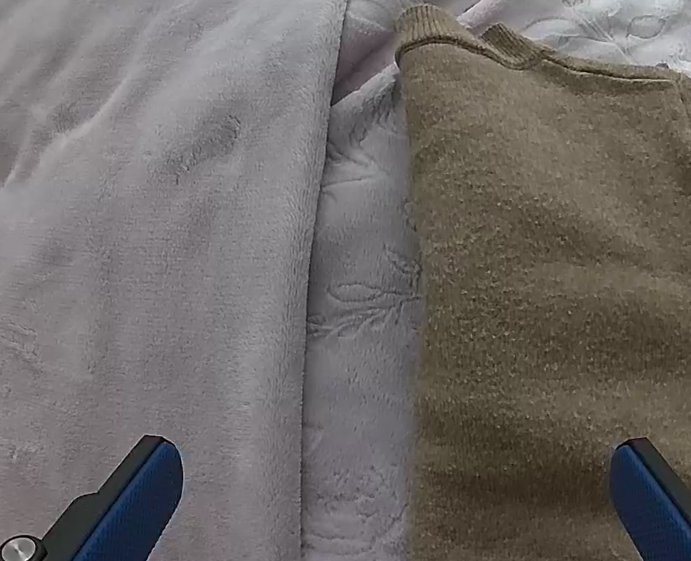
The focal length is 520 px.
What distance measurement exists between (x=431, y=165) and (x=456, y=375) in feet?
0.296

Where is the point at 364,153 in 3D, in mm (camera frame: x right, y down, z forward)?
(9, -63, 251)

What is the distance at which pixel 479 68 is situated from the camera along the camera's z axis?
0.236 metres

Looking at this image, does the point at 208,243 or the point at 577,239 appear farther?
the point at 208,243

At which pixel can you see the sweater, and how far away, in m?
[606, 324], 0.185 m

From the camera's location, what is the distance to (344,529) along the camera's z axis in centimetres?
21.0

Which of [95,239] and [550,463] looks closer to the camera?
[550,463]

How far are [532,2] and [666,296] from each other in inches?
7.28

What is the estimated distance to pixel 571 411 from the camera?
17.9 cm

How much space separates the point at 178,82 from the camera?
269mm

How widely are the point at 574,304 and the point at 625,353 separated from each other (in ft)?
0.097

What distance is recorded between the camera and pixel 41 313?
245 mm

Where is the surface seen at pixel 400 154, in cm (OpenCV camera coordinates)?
(2.6, -6.2, 24.8)

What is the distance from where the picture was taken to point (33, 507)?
0.216 metres

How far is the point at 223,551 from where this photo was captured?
205 millimetres

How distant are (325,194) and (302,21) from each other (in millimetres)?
106

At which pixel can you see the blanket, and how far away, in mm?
(54, 222), 260 mm

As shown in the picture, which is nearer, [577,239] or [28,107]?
[577,239]

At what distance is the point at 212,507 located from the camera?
0.210 m
